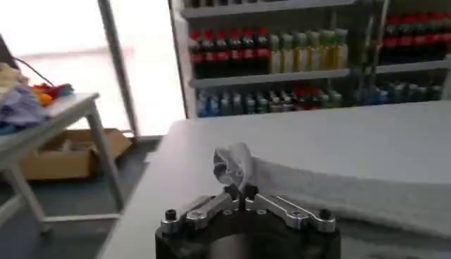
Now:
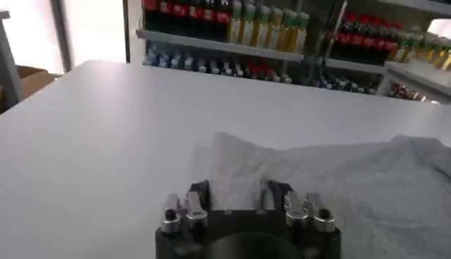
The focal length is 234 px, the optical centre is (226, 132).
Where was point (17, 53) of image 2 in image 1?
hidden
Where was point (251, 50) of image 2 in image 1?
[295, 75]
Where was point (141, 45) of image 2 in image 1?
[192, 93]
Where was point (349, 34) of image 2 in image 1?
[395, 37]
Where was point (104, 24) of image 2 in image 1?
[157, 80]
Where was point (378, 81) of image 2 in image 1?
[441, 76]
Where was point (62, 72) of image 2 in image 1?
[129, 128]
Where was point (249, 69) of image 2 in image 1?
[295, 93]
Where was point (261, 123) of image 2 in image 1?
[340, 153]
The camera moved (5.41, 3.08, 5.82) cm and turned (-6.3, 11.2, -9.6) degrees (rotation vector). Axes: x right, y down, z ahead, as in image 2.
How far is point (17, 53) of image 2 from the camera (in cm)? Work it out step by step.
In image 1: hidden, so can't triangulate
Estimated depth: about 177.3 cm
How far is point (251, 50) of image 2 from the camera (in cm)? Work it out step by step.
In image 1: (295, 75)
Lens distortion: small
With the camera's turn undone = (295, 75) rotated by (6.3, -11.2, 9.6) degrees = (259, 59)
Parallax in y = 59 - 50 = 9 px, too small to triangulate
Estimated depth: about 122.8 cm
